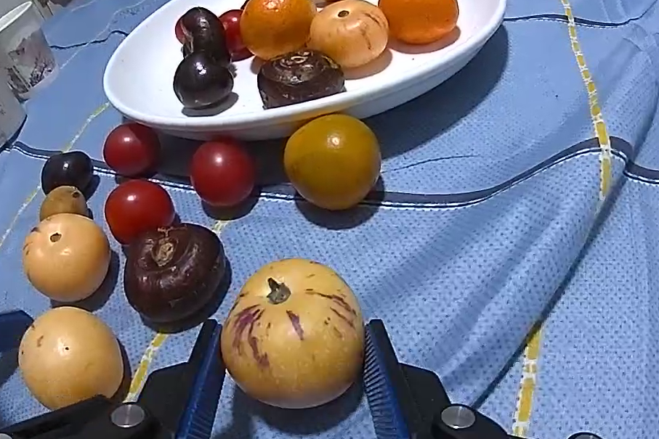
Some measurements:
**Question:** Which border of the frame, left or right, lies furthest from the blue cloth seen at 637,178?
**Answer:** Left.

**Question:** If a second camera were placed far out along the first camera's view direction, facing back at it, which object would it see as more distant, the orange-yellow fruit seen at 419,4 or the yellowish fruit seen at 293,329?
**Answer:** The yellowish fruit.

**Question:** Along the image's horizontal, which way should someone push the yellowish fruit seen at 293,329 to move it toward the orange-yellow fruit seen at 419,4, right or left?
**Answer:** Right.

**Question:** Would the claim 'the orange-yellow fruit seen at 419,4 sits to the left of the dark fruit seen at 176,267 from the camera's view' be accurate?
**Answer:** No.

**Question:** Sorting items by how far they are from the camera, closest first, does the yellowish fruit seen at 293,329 come after the dark fruit seen at 176,267?
**Answer:** No.

**Question:** After applying np.flipud to the image, which would appear higher, the orange-yellow fruit seen at 419,4 or the yellowish fruit seen at 293,329?
**Answer:** The yellowish fruit.

